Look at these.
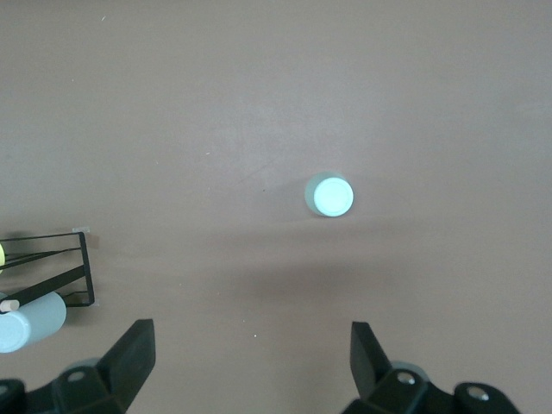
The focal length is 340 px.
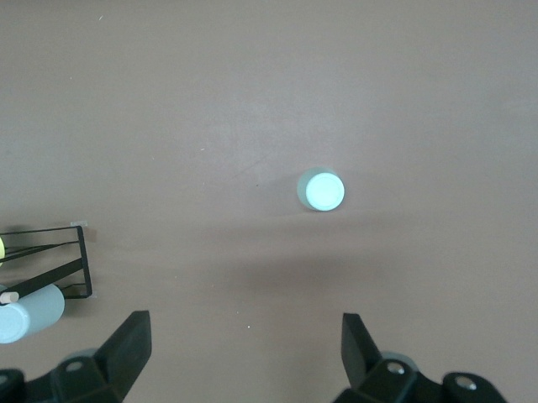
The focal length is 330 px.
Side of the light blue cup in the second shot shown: left.
